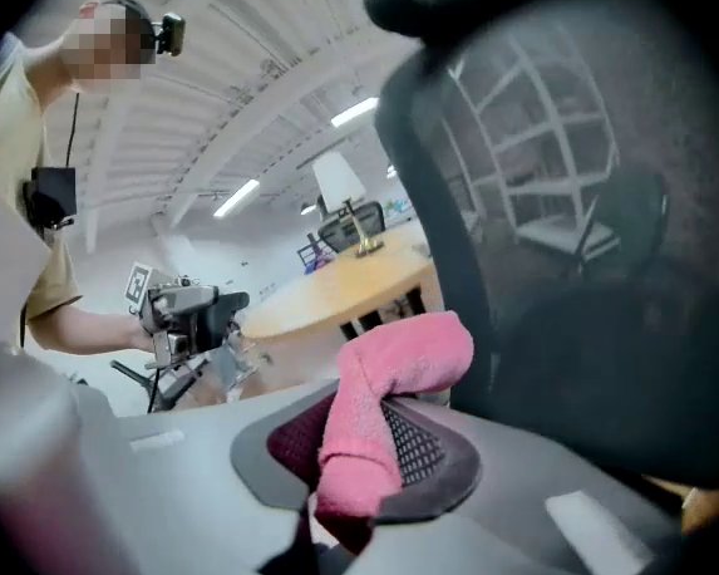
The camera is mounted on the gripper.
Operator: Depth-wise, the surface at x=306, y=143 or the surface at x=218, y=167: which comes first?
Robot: The surface at x=218, y=167.
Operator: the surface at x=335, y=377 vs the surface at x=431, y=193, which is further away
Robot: The surface at x=335, y=377.
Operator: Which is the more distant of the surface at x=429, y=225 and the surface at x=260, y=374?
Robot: The surface at x=260, y=374.
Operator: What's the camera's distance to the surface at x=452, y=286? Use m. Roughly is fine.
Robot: 0.2 metres.
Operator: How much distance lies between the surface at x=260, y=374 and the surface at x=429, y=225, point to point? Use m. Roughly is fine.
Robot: 2.1 metres.
